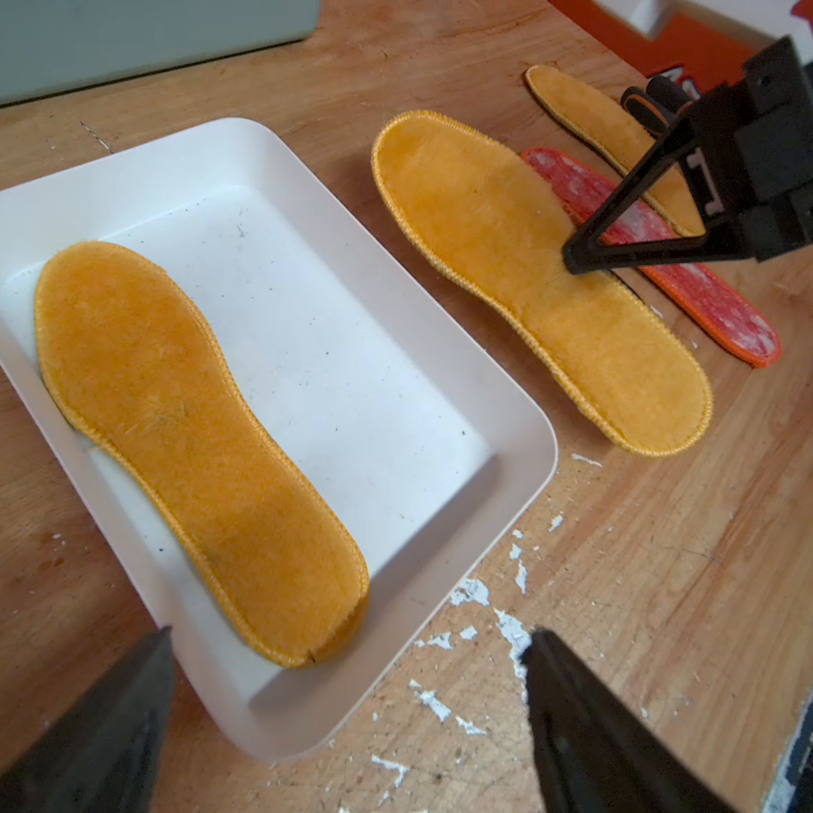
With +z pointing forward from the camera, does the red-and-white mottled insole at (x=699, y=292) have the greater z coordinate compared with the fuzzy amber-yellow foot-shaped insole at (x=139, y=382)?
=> yes
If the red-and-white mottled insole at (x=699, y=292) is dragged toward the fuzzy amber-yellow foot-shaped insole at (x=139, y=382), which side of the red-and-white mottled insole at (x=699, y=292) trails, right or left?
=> right
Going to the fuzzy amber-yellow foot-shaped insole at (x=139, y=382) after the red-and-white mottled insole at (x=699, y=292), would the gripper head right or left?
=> left
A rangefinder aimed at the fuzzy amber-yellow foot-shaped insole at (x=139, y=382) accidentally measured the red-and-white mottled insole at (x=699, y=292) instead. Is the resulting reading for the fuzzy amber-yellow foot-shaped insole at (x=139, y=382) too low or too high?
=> too high
